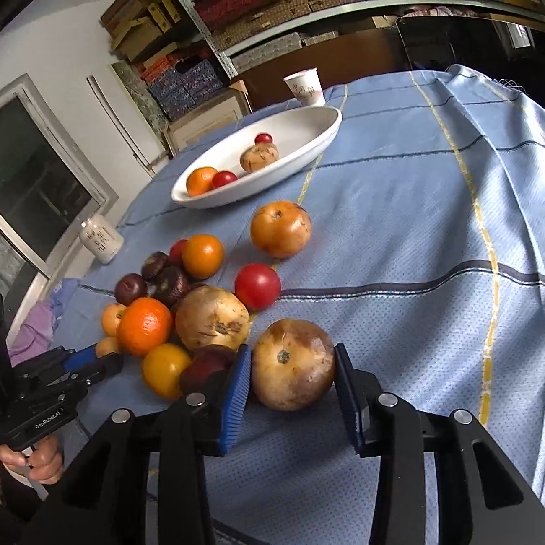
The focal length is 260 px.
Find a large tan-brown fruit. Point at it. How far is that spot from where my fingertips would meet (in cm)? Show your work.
Where the fingertips would meet: pixel (295, 357), depth ≈ 12.9 cm
Large tan-brown fruit: pixel (293, 364), depth ≈ 10.8 cm
Forward = object depth − fingertip depth = 10.8 − 12.9 = -2.1 cm
Right of the fingertips ≈ -0.1 cm
Down from the fingertips ≈ -0.3 cm
Distance = √(forward² + right² + down²) = √((-2.1)² + (-0.1)² + (-0.3)²) = 2.1 cm
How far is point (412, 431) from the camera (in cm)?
6.1
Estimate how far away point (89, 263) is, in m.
1.05
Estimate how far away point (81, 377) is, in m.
0.15
